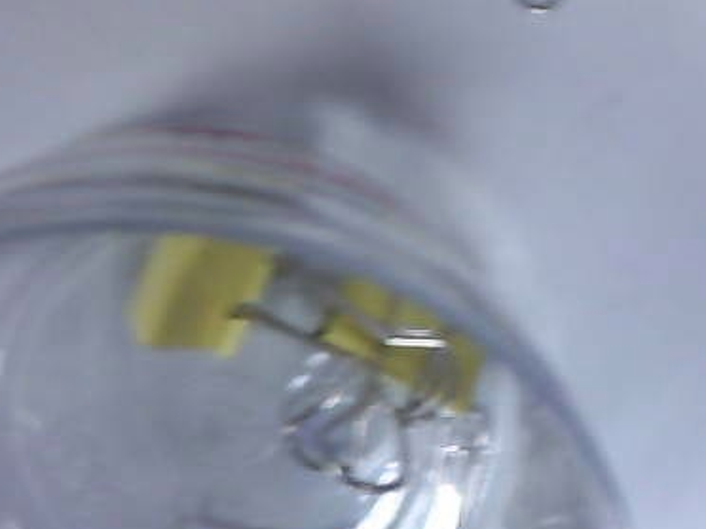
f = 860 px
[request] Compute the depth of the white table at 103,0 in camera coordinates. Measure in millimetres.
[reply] about 131 millimetres
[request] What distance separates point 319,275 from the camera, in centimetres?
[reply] about 14.1 centimetres
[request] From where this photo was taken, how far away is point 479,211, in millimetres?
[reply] about 142 millimetres
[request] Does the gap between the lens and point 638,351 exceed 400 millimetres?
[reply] no
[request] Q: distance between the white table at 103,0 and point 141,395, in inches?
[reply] about 2.4 inches
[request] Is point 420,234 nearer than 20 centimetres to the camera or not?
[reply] yes
